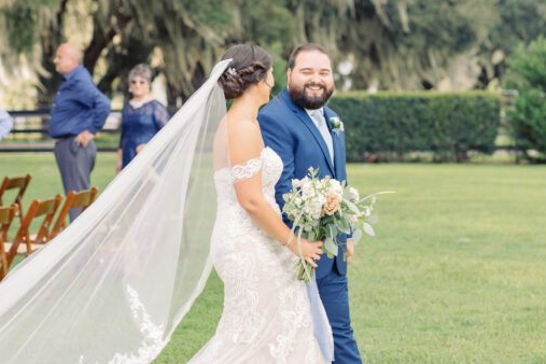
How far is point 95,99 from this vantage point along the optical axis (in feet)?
36.5

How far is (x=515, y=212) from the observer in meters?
16.1

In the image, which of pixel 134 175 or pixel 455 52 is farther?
pixel 455 52

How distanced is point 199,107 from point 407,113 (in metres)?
24.3

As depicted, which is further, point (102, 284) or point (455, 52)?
point (455, 52)

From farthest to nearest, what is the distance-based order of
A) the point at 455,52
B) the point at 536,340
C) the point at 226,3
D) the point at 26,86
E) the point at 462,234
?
the point at 26,86, the point at 455,52, the point at 226,3, the point at 462,234, the point at 536,340

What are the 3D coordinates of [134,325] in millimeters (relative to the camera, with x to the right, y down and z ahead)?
(-587, 607, 5394)

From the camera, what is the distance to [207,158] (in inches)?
213

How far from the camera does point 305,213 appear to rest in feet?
16.4

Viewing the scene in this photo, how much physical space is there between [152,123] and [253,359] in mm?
6182

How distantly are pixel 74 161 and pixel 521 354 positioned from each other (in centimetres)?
529

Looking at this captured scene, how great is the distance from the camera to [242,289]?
513cm

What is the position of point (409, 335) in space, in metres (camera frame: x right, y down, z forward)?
(0.83, 0.93, 7.75)

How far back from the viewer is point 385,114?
1156 inches

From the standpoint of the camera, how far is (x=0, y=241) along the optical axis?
29.2 feet

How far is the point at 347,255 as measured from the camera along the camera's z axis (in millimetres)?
5440

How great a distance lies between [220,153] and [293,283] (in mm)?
601

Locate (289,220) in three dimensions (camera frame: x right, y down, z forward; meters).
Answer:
(0.07, 0.16, 5.33)

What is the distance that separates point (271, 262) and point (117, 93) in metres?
39.0

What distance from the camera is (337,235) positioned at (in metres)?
5.29

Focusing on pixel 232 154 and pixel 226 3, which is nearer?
pixel 232 154

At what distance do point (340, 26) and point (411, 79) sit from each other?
107 inches

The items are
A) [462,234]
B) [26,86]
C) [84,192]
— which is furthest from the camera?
[26,86]
